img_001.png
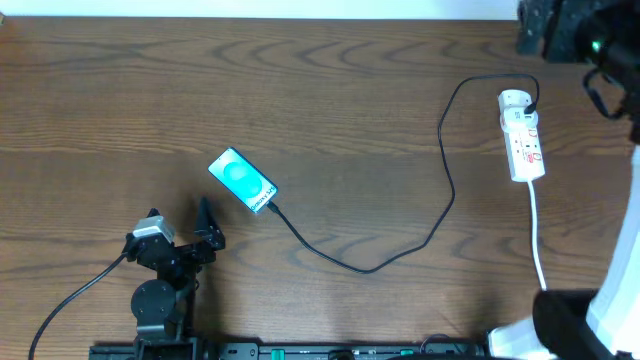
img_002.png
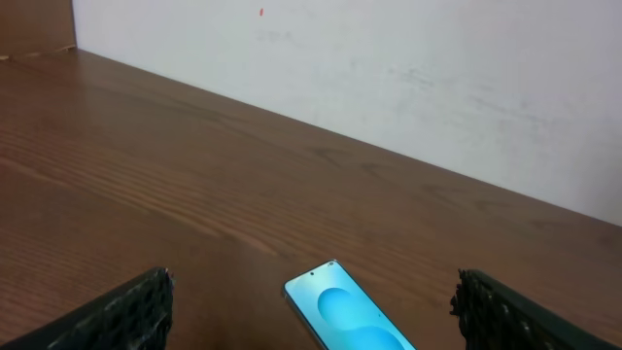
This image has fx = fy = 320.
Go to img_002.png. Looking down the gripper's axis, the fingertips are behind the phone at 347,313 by 123 mm.
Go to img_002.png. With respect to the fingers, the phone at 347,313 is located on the right.
